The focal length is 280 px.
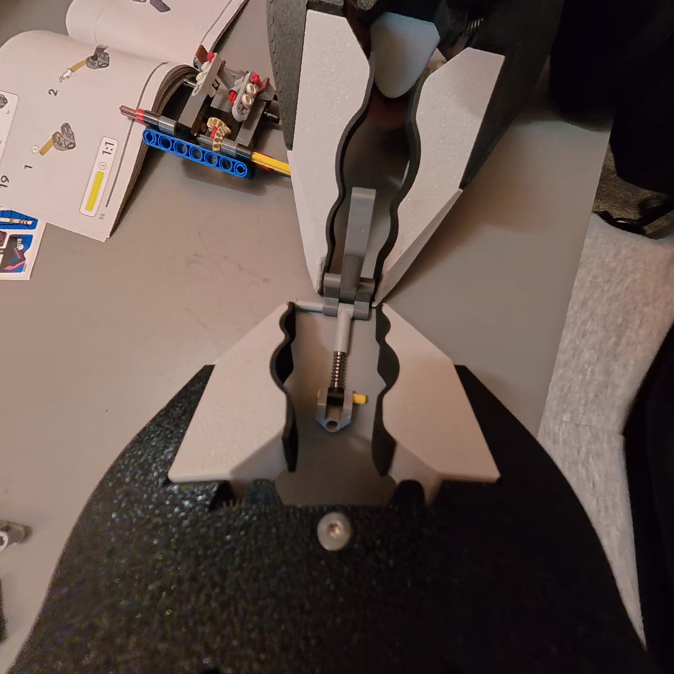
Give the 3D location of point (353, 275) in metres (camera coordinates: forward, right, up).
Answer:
(0.118, 0.007, 0.026)

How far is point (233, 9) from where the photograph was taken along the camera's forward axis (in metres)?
0.201

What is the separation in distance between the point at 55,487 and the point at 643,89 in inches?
14.70

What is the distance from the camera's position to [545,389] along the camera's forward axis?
145 mm

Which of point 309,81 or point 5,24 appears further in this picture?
point 5,24

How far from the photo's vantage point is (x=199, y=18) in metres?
0.197

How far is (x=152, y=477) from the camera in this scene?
0.062 m

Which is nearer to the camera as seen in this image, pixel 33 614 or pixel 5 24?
pixel 33 614

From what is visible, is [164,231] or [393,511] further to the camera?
[164,231]

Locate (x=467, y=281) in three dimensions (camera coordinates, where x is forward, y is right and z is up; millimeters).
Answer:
(158, 73, 31)

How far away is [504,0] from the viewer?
9.0 centimetres

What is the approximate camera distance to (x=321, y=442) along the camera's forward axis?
0.139m

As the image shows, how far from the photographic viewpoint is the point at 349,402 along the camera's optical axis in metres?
0.133

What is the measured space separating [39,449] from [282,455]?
0.148 meters

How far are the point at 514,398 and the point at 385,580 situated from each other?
5.08 inches

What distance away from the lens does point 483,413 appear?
0.255ft

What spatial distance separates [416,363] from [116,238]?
7.14 inches

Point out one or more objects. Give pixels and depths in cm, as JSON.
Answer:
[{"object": "spring", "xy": [337, 368], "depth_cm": 13.9}, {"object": "blue beam", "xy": [197, 153], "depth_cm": 15.6}, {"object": "grey fork connector", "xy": [346, 291], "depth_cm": 13.5}, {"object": "sticker sheet", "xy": [14, 248], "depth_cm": 16.2}, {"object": "grey table", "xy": [146, 328], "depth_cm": 15.2}, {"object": "grey cross pin", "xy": [308, 305], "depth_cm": 15.1}]
